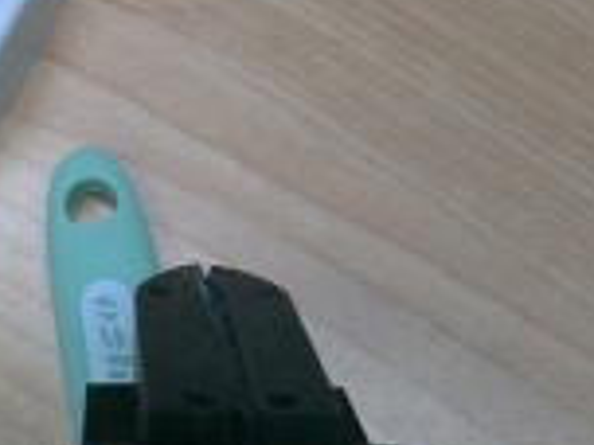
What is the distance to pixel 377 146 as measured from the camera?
0.435ft

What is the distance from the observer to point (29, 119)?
12.8 cm

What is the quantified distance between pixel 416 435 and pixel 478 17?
6.6 centimetres

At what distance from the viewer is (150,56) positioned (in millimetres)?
134

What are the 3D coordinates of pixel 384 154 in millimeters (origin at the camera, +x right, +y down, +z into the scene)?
(12, -10, 132)

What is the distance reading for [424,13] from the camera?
14.1 cm

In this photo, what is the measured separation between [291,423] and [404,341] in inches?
1.95

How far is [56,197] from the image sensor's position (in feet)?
0.400

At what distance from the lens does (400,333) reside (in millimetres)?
123

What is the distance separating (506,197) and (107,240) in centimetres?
5.9

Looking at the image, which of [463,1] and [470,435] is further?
[463,1]

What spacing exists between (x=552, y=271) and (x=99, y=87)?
72 millimetres

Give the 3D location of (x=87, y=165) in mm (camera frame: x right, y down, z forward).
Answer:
(-31, -8, 124)

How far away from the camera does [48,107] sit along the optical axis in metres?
0.129

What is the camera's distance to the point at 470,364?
0.403 feet

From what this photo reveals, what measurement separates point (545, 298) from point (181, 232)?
0.171 ft

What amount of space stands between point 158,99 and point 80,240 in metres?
0.030

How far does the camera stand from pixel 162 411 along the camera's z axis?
0.075 metres

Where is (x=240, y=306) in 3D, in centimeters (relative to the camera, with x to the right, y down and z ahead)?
(-0.6, 0.9, 9.1)

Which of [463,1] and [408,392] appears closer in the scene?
[408,392]
